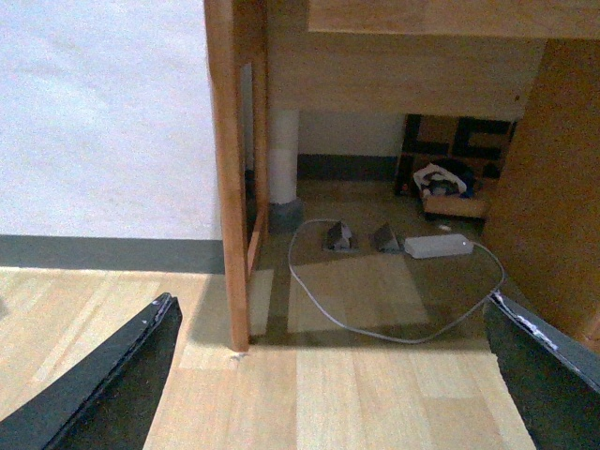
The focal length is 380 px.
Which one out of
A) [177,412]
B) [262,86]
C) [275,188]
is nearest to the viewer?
[177,412]

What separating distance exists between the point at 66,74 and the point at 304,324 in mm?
727

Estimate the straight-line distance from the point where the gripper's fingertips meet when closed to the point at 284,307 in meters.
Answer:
0.78

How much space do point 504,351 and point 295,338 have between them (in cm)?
72.5

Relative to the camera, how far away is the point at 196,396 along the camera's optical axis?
66.2 centimetres

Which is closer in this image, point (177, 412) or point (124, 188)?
point (177, 412)

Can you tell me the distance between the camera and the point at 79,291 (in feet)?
2.93

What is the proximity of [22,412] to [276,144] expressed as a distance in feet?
3.35

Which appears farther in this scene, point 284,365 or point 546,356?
point 284,365

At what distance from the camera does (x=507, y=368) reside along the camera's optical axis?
0.09 metres

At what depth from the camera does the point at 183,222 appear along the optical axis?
950mm

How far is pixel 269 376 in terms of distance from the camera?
703 mm

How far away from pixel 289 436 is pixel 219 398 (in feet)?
0.47

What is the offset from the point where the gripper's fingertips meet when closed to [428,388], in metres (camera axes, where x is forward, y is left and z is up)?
(0.586, -0.230, -0.271)

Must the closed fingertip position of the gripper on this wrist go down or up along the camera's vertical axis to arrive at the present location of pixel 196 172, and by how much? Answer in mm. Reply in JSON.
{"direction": "up", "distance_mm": 158}

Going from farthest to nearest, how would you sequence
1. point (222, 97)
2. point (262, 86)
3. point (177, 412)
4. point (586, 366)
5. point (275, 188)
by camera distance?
point (275, 188), point (262, 86), point (177, 412), point (222, 97), point (586, 366)

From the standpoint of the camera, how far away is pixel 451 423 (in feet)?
2.06

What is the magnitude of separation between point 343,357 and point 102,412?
0.72 metres

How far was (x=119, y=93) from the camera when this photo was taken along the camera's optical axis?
2.589 feet

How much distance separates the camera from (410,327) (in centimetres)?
82.1

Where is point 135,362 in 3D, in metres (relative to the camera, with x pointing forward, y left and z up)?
(0.078, 0.034, -0.028)

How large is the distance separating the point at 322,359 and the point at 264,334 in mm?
135

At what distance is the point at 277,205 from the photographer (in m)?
1.12

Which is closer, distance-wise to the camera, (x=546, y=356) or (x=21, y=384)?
(x=546, y=356)

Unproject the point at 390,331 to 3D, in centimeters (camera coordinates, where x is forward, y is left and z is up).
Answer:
(81.1, -19.7, -21.9)

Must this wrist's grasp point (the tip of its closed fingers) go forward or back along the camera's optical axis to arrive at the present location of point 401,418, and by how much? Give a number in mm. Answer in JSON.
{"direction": "forward", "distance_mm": 534}

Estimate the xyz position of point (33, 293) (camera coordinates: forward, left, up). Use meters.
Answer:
(0.885, 0.636, -0.152)
